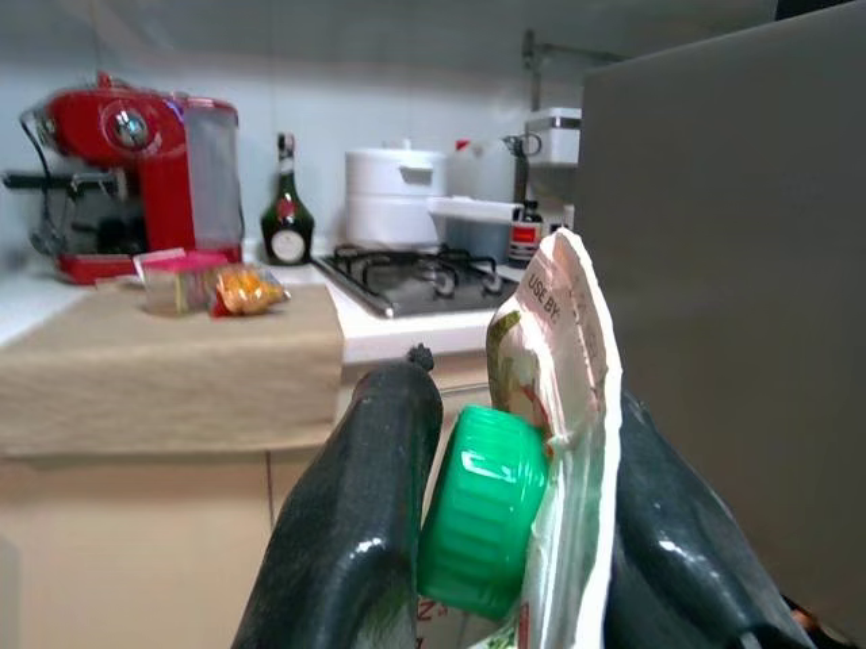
Question: Let's figure out how wide the green screw cap at <491, 483> is. Reply in plain English.
Answer: The green screw cap at <491, 483> measures 0.014 meters across.

Question: What depth would a depth sensor at the camera report for the red coffee machine at <164, 148>? Reply in plain English.
Answer: The distance between the lens and the red coffee machine at <164, 148> is 0.792 meters.

Question: What does the green screw cap at <491, 483> measure lengthwise? Reply in plain English.
Answer: In real life, the green screw cap at <491, 483> is about 0.028 meters long.

Question: need distance the red coffee machine at <164, 148> to the green screw cap at <491, 483>
Reply in plain English.
Answer: The estimated distance from the green screw cap at <491, 483> to the red coffee machine at <164, 148> is 0.873 meters.

